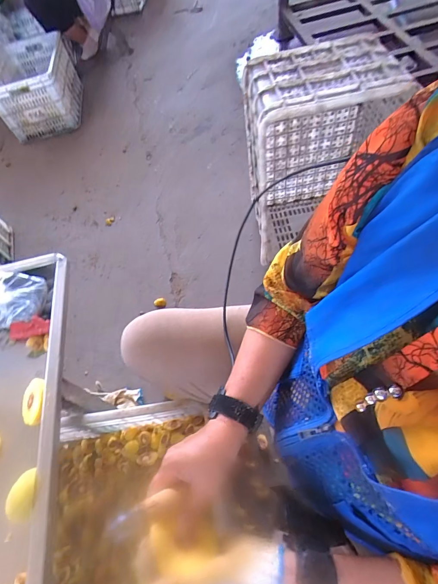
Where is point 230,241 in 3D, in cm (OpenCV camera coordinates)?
(4.3, -19.0, 122.2)

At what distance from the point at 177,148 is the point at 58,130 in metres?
0.73

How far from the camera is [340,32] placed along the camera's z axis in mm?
1743

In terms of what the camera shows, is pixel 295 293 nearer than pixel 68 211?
Yes

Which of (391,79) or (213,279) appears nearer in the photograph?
(391,79)

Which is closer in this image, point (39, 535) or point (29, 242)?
point (39, 535)

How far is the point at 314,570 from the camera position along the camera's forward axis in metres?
0.29

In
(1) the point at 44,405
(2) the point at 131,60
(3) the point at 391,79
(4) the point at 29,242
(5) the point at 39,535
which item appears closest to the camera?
(5) the point at 39,535

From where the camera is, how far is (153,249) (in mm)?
1209

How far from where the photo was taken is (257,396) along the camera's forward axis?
0.37 m

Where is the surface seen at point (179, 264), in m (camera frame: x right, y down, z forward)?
(-0.142, -0.099, 1.162)

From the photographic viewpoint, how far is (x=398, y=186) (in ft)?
0.72

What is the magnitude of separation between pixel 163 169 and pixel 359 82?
0.96 m

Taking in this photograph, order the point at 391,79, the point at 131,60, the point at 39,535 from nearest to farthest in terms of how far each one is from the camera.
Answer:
the point at 39,535, the point at 391,79, the point at 131,60

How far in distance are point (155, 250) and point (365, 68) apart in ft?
2.69

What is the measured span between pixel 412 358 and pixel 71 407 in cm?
64.8

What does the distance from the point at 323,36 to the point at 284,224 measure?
4.527 feet

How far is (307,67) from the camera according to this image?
0.78 meters

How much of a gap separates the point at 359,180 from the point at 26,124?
2.01m

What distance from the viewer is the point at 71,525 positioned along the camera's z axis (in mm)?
685

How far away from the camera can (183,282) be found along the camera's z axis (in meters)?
1.13

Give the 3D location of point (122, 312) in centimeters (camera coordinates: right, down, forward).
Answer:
(-33.4, 7.3, 111.8)

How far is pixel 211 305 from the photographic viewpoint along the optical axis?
1.11m
